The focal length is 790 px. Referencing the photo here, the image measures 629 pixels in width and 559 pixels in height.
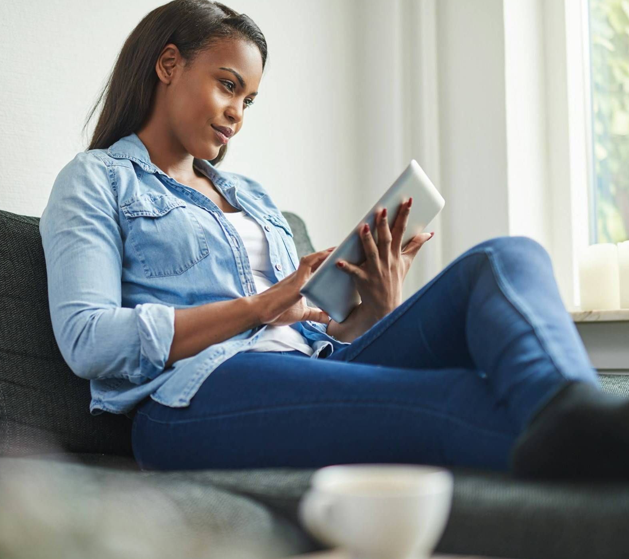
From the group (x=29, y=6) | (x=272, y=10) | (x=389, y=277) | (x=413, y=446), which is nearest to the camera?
(x=413, y=446)

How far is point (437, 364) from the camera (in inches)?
44.7

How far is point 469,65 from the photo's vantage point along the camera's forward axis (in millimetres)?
2220

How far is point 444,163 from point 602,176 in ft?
1.44

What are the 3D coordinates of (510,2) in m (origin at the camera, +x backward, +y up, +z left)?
(-2.16, 0.76, -0.54)

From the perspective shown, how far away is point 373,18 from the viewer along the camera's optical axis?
2.42 metres

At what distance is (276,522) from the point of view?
0.75m

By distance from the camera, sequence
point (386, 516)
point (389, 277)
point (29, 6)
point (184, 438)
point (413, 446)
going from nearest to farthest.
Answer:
1. point (386, 516)
2. point (413, 446)
3. point (184, 438)
4. point (389, 277)
5. point (29, 6)

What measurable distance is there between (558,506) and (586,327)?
133 cm

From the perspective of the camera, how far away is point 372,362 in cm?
120

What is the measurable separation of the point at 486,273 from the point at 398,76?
1526 millimetres

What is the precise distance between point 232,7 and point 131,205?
98 cm

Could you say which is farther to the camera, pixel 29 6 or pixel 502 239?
pixel 29 6

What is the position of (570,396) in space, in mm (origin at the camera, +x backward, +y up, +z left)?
(-696, -104, -227)

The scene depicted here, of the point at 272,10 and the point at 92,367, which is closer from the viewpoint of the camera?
the point at 92,367

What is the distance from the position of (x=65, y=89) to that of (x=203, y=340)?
2.69ft

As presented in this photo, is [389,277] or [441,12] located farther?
[441,12]

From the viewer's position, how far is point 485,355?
2.85ft

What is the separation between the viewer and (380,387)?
943mm

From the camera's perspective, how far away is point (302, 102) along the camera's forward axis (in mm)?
2283

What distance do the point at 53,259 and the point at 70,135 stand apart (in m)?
0.61

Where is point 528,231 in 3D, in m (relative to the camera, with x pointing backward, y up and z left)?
(-2.17, 0.13, -0.59)

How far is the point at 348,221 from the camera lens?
7.90 feet
